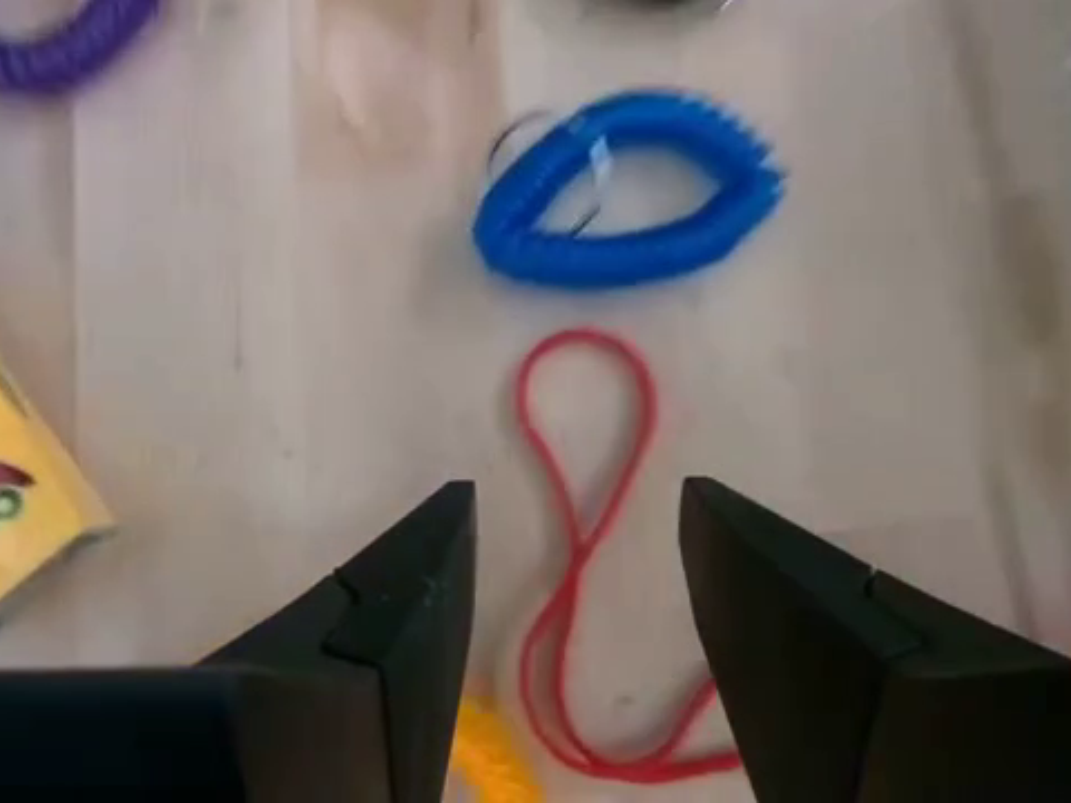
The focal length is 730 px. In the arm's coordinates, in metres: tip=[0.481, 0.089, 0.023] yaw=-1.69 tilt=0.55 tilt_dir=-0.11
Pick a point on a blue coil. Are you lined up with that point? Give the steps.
Blue coil: pixel (628, 190)
Where the gripper would land: (585, 525)
Error right in the picture ≈ 0.009 m
Error up in the picture ≈ 0.067 m
Picture right, in the arm's axes = (cos(yaw), sin(yaw)) = (cos(-1.69), sin(-1.69)) = (-0.119, -0.993)
Picture up, in the arm's axes = (-sin(yaw), cos(yaw)) = (0.993, -0.119)
Move = error right × picture right + error up × picture up = 0.009 × (-0.119, -0.993) + 0.067 × (0.993, -0.119) = (0.065, -0.017) m
Goal = tip + move = (0.481, 0.089) + (0.065, -0.017) = (0.546, 0.072) m
Distance to move = √(0.065² + (-0.017)²) = 0.067 m
Lined up (within 0.02 m)? 0.067 ≥ 0.02, so no
